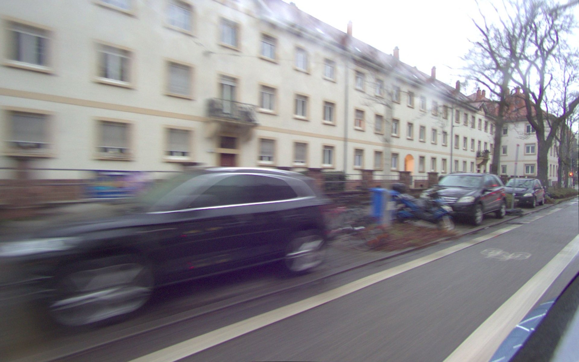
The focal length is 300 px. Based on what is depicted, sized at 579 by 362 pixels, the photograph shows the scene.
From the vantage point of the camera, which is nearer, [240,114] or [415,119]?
[240,114]

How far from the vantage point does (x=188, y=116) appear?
47.8 ft

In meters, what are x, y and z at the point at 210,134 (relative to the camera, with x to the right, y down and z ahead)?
(-3.73, -2.08, 14.94)

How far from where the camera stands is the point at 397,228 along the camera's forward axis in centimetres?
833

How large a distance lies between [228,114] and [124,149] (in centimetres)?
562

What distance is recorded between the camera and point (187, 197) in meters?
3.66

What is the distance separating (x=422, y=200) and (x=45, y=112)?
13563 mm

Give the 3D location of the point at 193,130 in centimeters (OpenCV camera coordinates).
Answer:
(-455, -224, 1479)

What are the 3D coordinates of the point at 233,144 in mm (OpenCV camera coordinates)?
(-2973, -1814, 16979)

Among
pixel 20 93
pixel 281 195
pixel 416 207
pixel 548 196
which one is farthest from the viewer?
pixel 548 196

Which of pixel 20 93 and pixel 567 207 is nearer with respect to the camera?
pixel 20 93

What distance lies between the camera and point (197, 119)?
1489cm

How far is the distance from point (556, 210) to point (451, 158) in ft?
72.3

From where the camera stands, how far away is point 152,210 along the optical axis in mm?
3423

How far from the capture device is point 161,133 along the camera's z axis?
13.8 meters

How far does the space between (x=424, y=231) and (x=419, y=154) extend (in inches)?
939

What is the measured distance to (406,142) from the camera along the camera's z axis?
28186mm

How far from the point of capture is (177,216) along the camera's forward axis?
137 inches

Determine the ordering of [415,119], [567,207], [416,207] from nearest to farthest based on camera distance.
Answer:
[416,207] → [567,207] → [415,119]

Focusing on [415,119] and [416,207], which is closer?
[416,207]

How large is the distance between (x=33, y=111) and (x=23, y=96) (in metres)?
0.52

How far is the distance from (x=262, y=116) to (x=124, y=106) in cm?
724

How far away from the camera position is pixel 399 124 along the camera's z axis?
2755 centimetres
